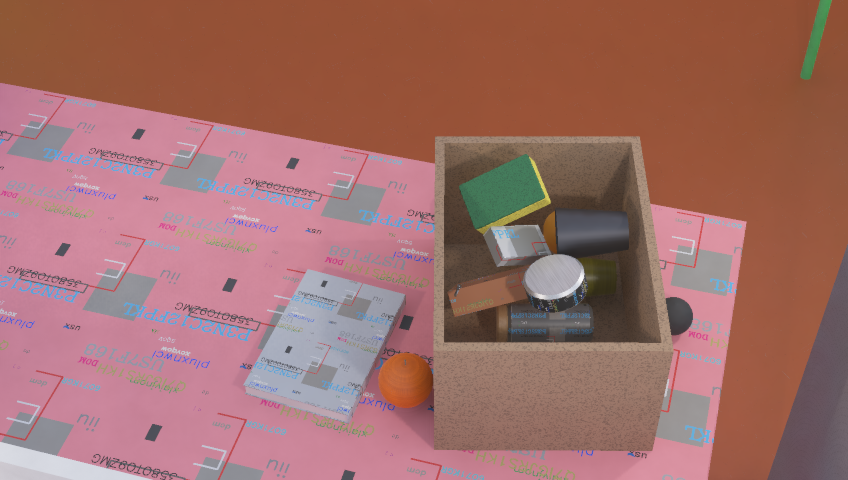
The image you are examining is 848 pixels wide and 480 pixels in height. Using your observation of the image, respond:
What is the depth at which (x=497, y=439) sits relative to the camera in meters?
1.714

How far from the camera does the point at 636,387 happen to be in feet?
5.333

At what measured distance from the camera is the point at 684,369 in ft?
5.990

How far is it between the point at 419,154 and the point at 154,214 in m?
1.230

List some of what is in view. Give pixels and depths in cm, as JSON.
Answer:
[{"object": "box", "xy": [516, 244], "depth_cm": 178.4}, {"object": "can", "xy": [555, 283], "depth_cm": 170.8}]

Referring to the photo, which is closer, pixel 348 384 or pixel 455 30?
pixel 348 384

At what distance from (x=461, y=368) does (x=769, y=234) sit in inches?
62.96

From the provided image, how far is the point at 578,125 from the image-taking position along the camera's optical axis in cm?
326.4

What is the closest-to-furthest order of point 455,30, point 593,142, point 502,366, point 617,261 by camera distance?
point 502,366 → point 593,142 → point 617,261 → point 455,30

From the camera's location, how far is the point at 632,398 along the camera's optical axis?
1643 mm

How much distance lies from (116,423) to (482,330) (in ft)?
1.787

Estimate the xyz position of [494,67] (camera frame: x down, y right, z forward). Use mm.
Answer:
(-470, 192, 3431)

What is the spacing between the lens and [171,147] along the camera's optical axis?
7.106ft

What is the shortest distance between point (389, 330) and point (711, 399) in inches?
18.67

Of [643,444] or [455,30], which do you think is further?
[455,30]

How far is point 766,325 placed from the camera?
9.179 feet

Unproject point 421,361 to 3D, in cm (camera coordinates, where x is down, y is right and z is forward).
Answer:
(17.0, -0.4, 175.9)

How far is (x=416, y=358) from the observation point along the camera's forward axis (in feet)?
5.774
